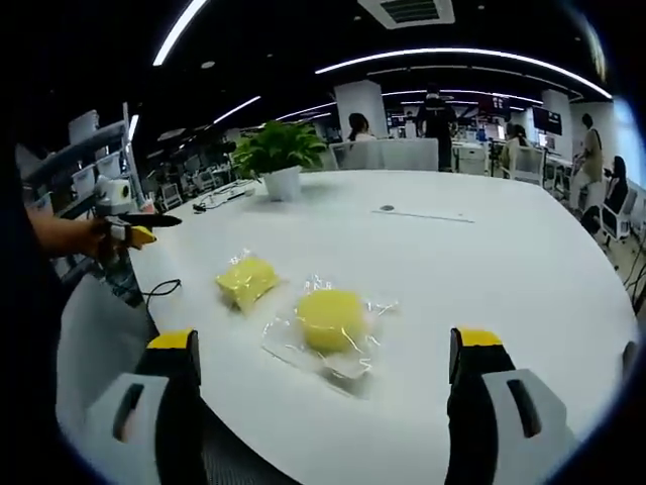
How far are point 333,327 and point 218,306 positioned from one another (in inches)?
8.78

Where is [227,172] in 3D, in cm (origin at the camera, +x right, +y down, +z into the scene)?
(-252.6, -174.7, 491.7)

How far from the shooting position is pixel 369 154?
4.163 ft

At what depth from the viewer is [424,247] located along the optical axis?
1.266 ft

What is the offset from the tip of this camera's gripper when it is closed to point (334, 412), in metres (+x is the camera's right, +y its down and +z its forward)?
(-0.002, 0.112, 0.028)

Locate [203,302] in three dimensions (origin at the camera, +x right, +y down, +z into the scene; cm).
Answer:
(-22.7, 11.7, 33.8)

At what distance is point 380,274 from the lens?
0.340 metres

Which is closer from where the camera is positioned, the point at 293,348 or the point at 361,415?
the point at 361,415

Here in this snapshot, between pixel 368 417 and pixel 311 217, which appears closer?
pixel 368 417

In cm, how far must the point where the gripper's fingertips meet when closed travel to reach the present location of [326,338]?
10.7

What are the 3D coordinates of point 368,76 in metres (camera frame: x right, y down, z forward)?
(1.006, -3.750, 3.755)

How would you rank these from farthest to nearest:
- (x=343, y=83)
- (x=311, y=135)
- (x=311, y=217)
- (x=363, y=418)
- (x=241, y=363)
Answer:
(x=343, y=83), (x=311, y=135), (x=311, y=217), (x=241, y=363), (x=363, y=418)

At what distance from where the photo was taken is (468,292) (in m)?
0.256

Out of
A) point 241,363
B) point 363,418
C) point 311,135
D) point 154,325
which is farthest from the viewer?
point 311,135

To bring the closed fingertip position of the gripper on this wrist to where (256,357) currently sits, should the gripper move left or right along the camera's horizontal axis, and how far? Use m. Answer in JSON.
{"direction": "left", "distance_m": 0.097}

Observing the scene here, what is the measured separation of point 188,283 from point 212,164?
575.4 cm

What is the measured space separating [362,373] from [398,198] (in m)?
0.570

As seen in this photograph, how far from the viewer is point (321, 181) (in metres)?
1.061

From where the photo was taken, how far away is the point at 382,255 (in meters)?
0.389

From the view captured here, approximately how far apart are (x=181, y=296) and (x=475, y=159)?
3139 mm

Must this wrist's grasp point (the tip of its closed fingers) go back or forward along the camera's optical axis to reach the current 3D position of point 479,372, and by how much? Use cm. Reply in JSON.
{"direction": "back", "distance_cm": 7.4}

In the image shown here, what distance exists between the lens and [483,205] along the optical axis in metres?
0.508

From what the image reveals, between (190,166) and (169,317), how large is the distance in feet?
19.117

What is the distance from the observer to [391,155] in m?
1.171

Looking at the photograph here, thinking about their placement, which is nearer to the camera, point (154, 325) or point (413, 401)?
point (413, 401)

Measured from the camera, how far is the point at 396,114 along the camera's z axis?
4607 mm

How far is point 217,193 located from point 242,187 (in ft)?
0.727
